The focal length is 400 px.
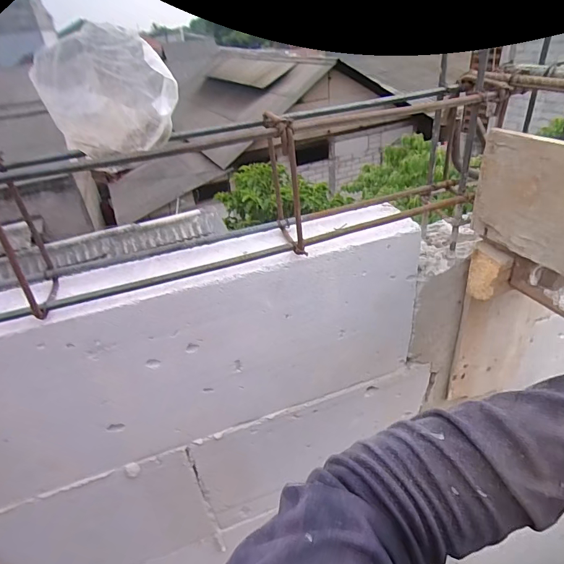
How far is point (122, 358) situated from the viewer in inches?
14.23

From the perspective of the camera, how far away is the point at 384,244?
39.9 cm

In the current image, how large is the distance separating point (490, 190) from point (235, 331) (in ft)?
0.926

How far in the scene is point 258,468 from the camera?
52.7cm

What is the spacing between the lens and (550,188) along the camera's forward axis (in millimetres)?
329

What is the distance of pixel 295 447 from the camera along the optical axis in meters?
0.527

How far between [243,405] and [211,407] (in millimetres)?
37

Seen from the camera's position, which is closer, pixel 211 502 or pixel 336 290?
pixel 336 290

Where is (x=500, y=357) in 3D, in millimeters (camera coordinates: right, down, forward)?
(310, 107, 567)

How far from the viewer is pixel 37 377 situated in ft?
1.121

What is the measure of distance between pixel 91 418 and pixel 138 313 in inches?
5.19

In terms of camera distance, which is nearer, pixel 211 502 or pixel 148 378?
pixel 148 378

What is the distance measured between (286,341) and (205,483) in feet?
0.764

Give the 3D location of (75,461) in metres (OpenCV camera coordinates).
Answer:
(-0.212, 0.184, 0.409)

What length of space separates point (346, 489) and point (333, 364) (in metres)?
0.212

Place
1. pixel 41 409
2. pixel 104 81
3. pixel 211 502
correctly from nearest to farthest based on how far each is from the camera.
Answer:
pixel 104 81 → pixel 41 409 → pixel 211 502

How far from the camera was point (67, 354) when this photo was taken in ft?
1.110

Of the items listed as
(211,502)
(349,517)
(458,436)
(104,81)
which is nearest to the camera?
(349,517)

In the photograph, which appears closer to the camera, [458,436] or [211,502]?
[458,436]

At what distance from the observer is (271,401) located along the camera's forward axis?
1.508 feet

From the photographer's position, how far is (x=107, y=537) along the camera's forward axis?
481 millimetres

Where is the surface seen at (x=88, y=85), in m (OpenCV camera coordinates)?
(-0.147, -0.149, 0.304)

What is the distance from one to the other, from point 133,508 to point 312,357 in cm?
28.2
